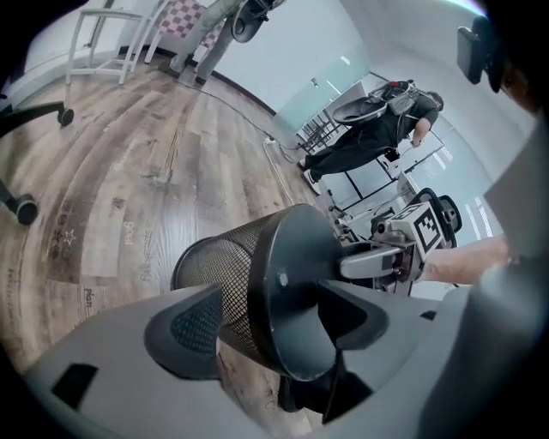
Give me the depth of point column 334, row 164. Report lengths in metres.
1.077 metres.
If I'm looking through this camera, how far away is point column 284, row 103? Report lengths in metres.
2.032 metres.
Compare point column 268, row 315 with point column 224, row 200: which one is closer to the camera?
Point column 268, row 315.
Which one is deeper in the image, point column 229, row 108 or point column 183, row 229?
Point column 229, row 108.
I'm wondering how far point column 268, row 315 is from point column 183, row 229. Report lengths in metres.
0.338 metres.
Does the gap between the lens and point column 281, row 177 exceed 0.4 metres?
Yes.
What is the true 3D distance from point column 281, row 177 to point column 224, row 200? Report lengths in metres.
0.599 metres.
